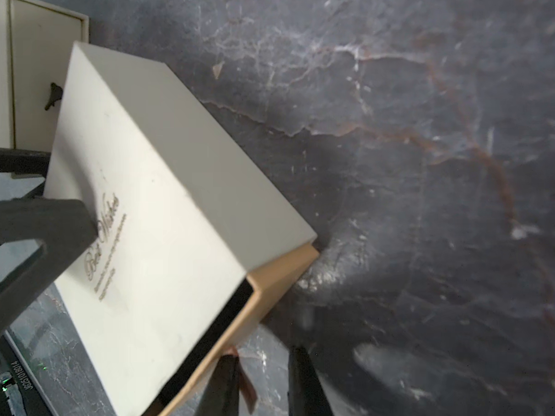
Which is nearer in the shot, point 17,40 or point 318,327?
point 318,327

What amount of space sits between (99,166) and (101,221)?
0.67 inches

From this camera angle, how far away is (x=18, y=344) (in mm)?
262

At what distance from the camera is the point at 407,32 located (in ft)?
0.260

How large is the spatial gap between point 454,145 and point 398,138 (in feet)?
0.041

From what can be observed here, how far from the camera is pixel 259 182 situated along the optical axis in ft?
0.309

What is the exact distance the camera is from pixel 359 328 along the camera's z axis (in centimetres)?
8.8

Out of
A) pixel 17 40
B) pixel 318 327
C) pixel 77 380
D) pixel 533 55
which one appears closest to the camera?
pixel 533 55

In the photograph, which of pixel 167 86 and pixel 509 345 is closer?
pixel 509 345

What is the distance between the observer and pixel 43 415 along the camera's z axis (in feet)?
0.854

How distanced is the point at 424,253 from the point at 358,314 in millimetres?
24

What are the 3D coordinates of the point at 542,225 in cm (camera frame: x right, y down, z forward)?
(5.7, 0.4, 7.1)

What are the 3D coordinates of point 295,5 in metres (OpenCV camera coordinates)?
(0.005, -0.056, 0.091)

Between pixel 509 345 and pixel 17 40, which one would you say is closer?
pixel 509 345

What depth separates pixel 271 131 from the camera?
0.316 feet

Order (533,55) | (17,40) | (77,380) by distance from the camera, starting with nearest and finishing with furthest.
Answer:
(533,55) < (17,40) < (77,380)

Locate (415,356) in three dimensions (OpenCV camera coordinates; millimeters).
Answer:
(35, 36, 83)

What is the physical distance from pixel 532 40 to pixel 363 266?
60mm

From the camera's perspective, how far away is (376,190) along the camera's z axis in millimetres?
84

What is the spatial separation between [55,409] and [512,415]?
0.300 metres

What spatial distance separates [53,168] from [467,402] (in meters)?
0.153

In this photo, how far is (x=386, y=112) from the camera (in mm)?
82

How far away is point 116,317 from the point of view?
100 millimetres
